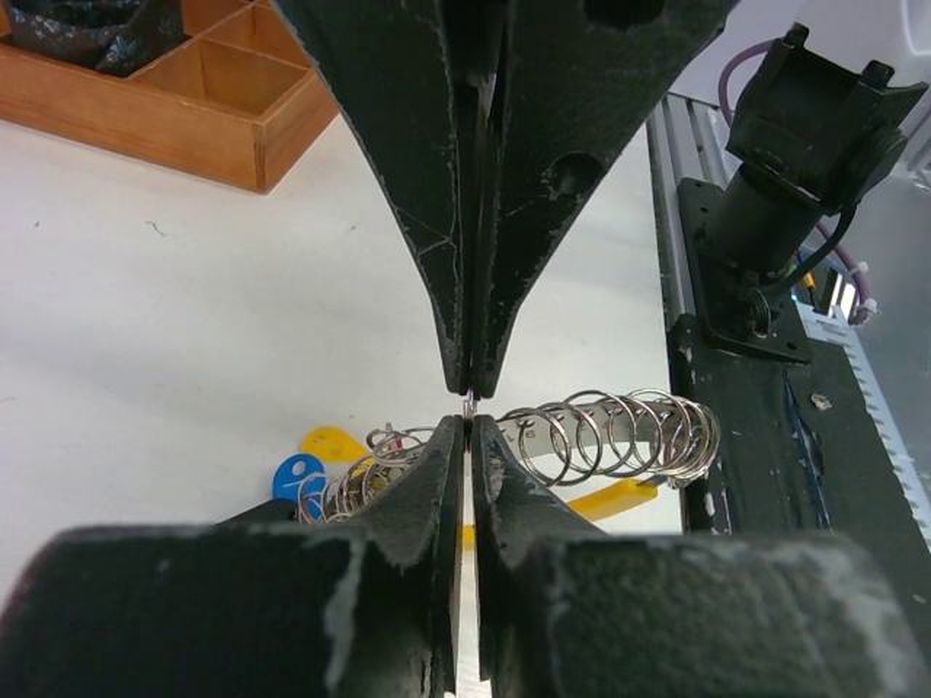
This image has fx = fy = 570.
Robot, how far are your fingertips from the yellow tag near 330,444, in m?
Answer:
0.120 m
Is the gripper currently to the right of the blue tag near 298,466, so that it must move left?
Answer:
yes
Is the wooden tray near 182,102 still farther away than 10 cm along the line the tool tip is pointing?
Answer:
yes
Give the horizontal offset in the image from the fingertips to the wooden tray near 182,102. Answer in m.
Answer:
0.165 m to the left
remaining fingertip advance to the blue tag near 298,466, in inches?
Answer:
1.3 in
